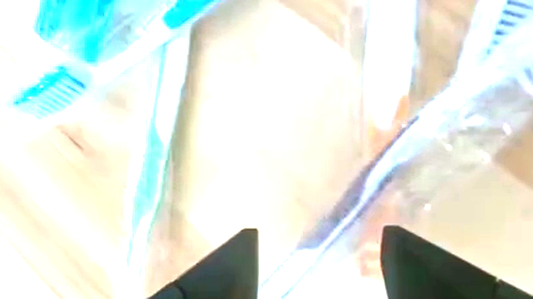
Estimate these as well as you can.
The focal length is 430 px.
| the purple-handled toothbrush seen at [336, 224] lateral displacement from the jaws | 5 millimetres to the right |
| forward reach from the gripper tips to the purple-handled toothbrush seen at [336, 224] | 18 millimetres |
